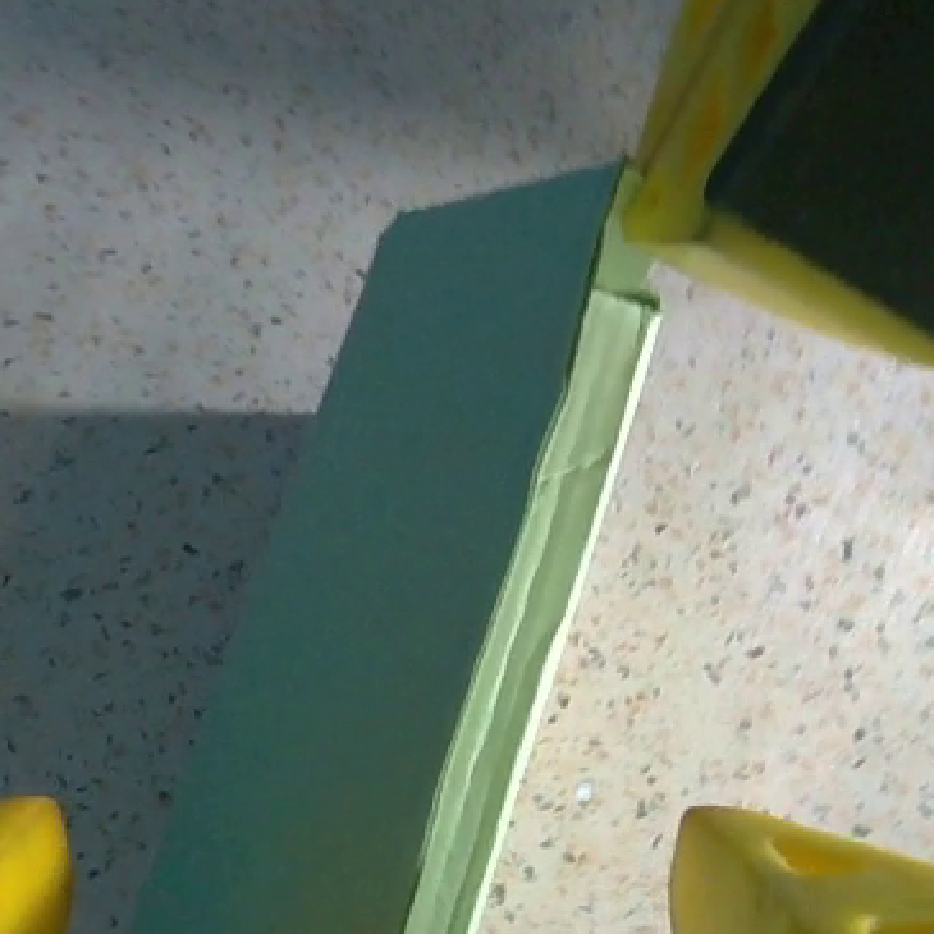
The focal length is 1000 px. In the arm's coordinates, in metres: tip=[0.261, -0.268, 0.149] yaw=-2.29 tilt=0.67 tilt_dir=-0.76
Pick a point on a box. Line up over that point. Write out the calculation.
Box: at (379, 725)
Spot straight below the gripper: (362, 832)
Error right in the picture ~ 0.002 m
Error up in the picture ~ 0.011 m
Picture right, in the arm's axes = (cos(yaw), sin(yaw)) = (cos(-2.29), sin(-2.29)) = (-0.659, -0.752)
Picture up, in the arm's axes = (-sin(yaw), cos(yaw)) = (0.752, -0.659)
Move = error right * picture right + error up * picture up = 0.002 * (-0.659, -0.752) + 0.011 * (0.752, -0.659) = (0.007, -0.009) m
New position = tip + move = (0.261, -0.268) + (0.007, -0.009) = (0.268, -0.277) m
Distance to move = sqrt(0.007**2 + (-0.009)**2) = 0.011 m
Lined up before moving (within 0.02 m)? 0.011 < 0.02, so yes
